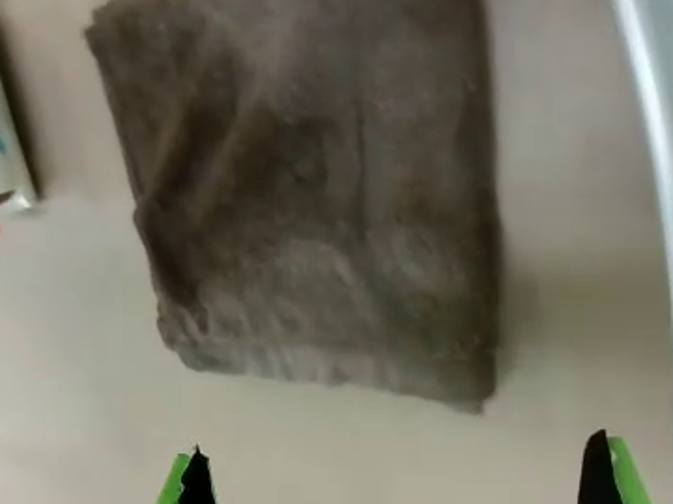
**Looking at this photo, is point (154, 292) farther from the camera than point (447, 70)? Write 1 for yes and 0 for no.**
1

**does the camera sit more than 70 cm from point (273, 439)
Write 1 for yes and 0 for no.**
0

**Camera-to-point (494, 70) range?**
about 20.2 cm

**Let me know the depth of point (638, 439).**
about 21.4 cm

**is point (350, 8) further away than 30 cm from cam
Write 1 for yes and 0 for no.**
0

**How far off is point (565, 32) from whoever took this picture?**
about 18.8 cm

